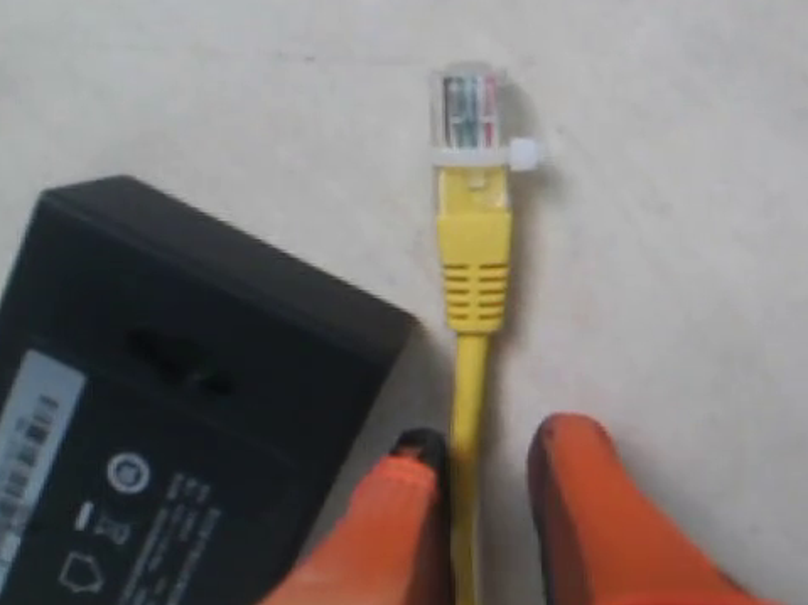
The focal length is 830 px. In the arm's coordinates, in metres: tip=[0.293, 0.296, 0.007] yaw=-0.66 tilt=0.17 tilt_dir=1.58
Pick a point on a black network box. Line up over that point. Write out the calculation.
Black network box: pixel (166, 435)
Going straight down, the gripper lands at: (507, 435)
Gap right in the image ~ -0.046 m
Gap up in the image ~ 0.010 m
Image right, in the arm's axes = (cos(yaw), sin(yaw)) = (cos(-0.66), sin(-0.66)) = (0.790, -0.613)
Image up, in the arm's axes = (-sin(yaw), cos(yaw)) = (0.613, 0.790)
Move = gap right * image right + gap up * image up = -0.046 * (0.790, -0.613) + 0.010 * (0.613, 0.790) = (-0.030, 0.036) m
Target = tip + move = (0.293, 0.296) + (-0.030, 0.036) = (0.263, 0.332) m
Length of the move = sqrt((-0.030)**2 + 0.036**2) = 0.047 m
Already lined up (within 0.02 m)? 0.047 >= 0.02, so no
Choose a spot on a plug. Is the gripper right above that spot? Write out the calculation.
Plug: pixel (466, 107)
Going straight down, the gripper lands at: (507, 435)
Gap right in the image ~ -0.006 m
Gap up in the image ~ 0.056 m
Image right, in the arm's axes = (cos(yaw), sin(yaw)) = (cos(-0.66), sin(-0.66)) = (0.790, -0.613)
Image up, in the arm's axes = (-sin(yaw), cos(yaw)) = (0.613, 0.790)
Move = gap right * image right + gap up * image up = -0.006 * (0.790, -0.613) + 0.056 * (0.613, 0.790) = (0.030, 0.048) m
Target = tip + move = (0.293, 0.296) + (0.030, 0.048) = (0.323, 0.344) m
Length of the move = sqrt(0.030**2 + 0.048**2) = 0.057 m
Lined up (within 0.02 m)? 0.057 >= 0.02, so no
